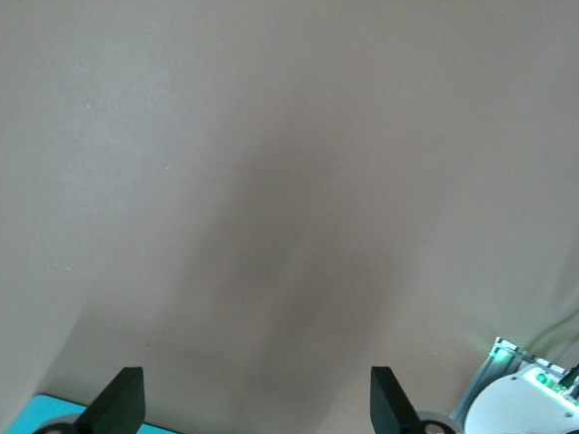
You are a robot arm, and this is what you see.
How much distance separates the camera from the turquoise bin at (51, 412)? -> 38.6 cm
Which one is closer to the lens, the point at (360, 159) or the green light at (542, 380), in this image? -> The point at (360, 159)
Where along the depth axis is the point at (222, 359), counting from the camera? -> 45.8 cm
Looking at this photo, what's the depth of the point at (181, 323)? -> 43.7 cm
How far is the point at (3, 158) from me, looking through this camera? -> 36.4 cm
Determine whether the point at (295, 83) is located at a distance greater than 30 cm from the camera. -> Yes
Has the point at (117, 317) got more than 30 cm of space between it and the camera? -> Yes
